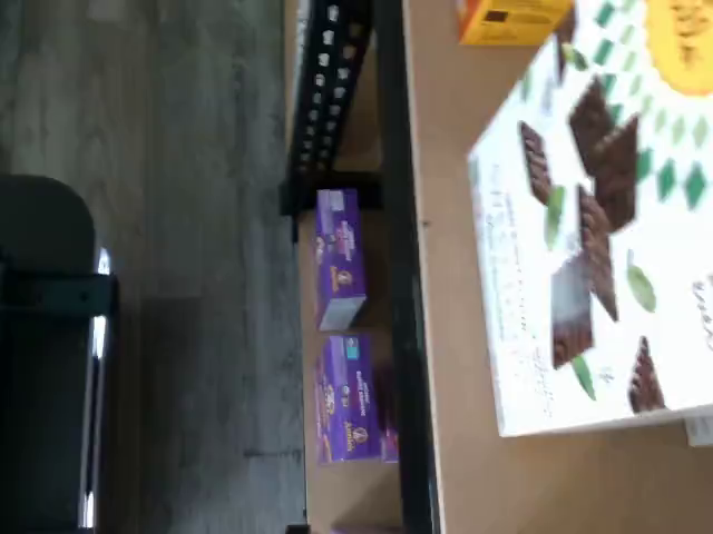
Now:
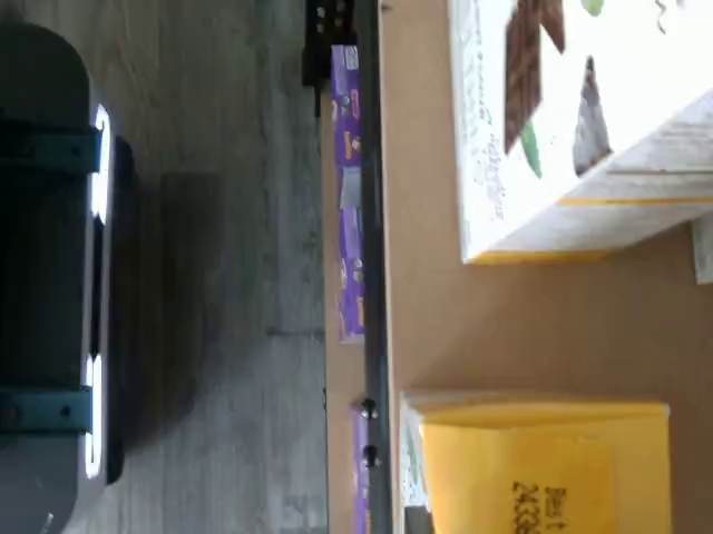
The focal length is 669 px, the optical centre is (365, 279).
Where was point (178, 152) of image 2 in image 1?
[159, 278]
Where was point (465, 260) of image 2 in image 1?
[502, 434]
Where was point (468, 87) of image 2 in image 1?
[505, 299]
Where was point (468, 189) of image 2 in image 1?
[508, 379]
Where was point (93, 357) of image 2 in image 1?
[87, 495]
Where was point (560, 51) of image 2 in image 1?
[614, 320]
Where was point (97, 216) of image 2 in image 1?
[95, 353]
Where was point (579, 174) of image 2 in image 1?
[636, 411]
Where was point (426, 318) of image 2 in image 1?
[474, 488]
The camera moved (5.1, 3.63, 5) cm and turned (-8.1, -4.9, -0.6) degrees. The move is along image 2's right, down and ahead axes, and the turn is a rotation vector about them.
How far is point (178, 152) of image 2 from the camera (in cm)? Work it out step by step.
In image 1: (159, 278)
Lens distortion: small
Without the rotation = (159, 278) rotated by (8.1, 4.9, 0.6) degrees = (219, 182)
Parallax in x = 219 - 178 = 41 px
Pixels from centre = 219 - 365 = -146 px
Depth = (focal length * move right - pixels from centre * move ahead) / parallax = (669 * 5.1 - (-146) * 5) / 41 = (3411.9 - (-730)) / 41 = 4141.9 / 41 = 101.0 cm
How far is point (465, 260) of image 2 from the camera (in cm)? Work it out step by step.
In image 1: (502, 434)
Lens distortion: small
Without the rotation = (502, 434) rotated by (8.1, 4.9, 0.6) degrees = (558, 341)
Parallax in x = 558 - 465 = 93 px
Pixels from centre = 558 - 365 = 193 px
Depth = (focal length * move right - pixels from centre * move ahead) / parallax = (669 * 5.1 - 193 * 5) / 93 = (3411.9 - 965) / 93 = 2446.9 / 93 = 26.3 cm
